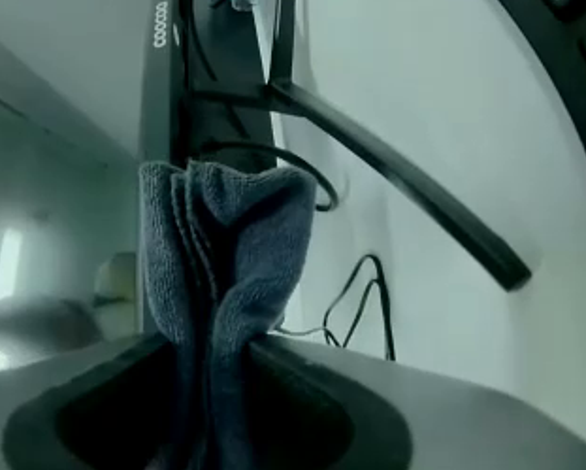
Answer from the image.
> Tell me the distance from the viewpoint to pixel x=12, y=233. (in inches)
77.2 in
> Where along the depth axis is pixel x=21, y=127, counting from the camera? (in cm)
212.4 cm
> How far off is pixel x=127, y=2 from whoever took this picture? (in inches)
47.2 in
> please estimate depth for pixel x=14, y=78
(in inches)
61.4 in
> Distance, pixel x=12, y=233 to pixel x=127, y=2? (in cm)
248.3 cm
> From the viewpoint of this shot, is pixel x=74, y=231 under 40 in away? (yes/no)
No
